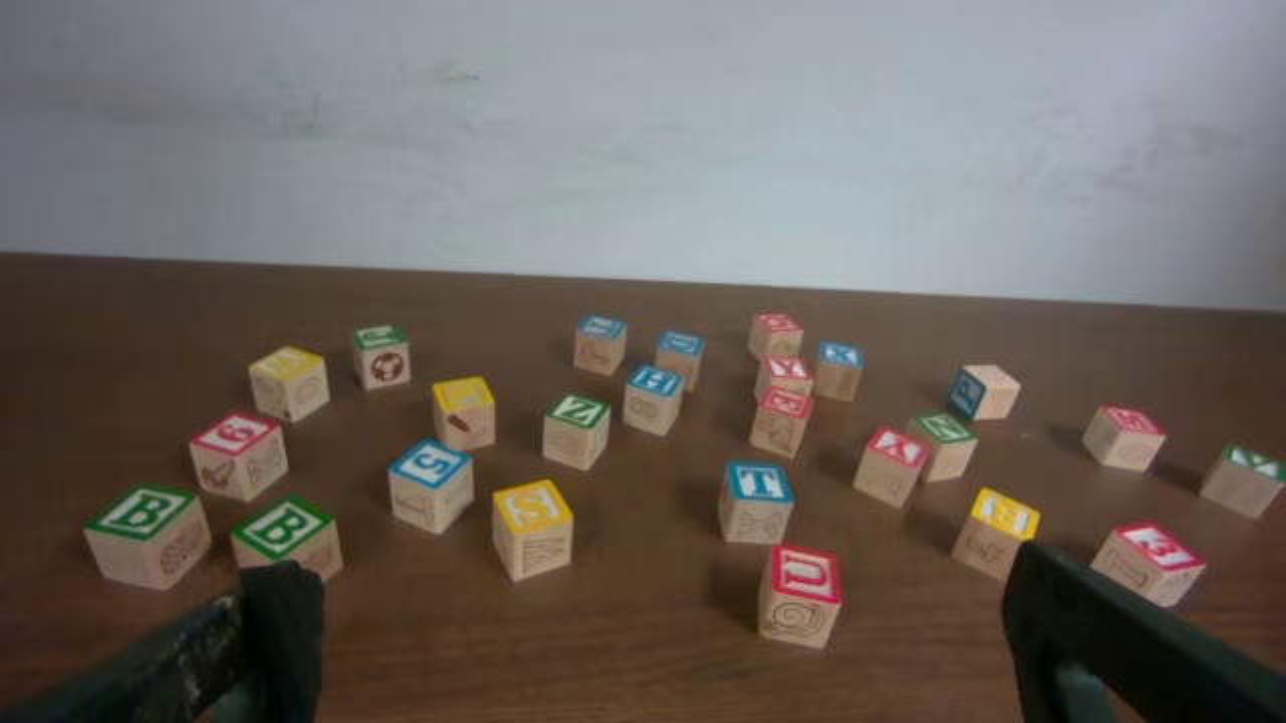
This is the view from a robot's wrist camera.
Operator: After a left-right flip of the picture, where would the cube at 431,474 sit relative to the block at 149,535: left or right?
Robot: left
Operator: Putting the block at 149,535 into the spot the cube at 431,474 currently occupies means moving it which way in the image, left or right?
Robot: right
